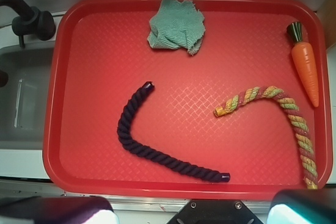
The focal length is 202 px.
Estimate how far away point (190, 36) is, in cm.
29.8
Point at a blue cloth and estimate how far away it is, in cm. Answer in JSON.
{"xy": [176, 29], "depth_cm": 30.1}
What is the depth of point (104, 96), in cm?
30.7
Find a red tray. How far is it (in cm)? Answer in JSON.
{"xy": [67, 78], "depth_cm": 31.3}
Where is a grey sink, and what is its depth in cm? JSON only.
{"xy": [21, 109], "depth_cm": 31.9}
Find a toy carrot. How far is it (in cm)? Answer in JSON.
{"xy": [304, 60], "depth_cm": 27.8}
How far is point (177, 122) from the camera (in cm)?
29.8
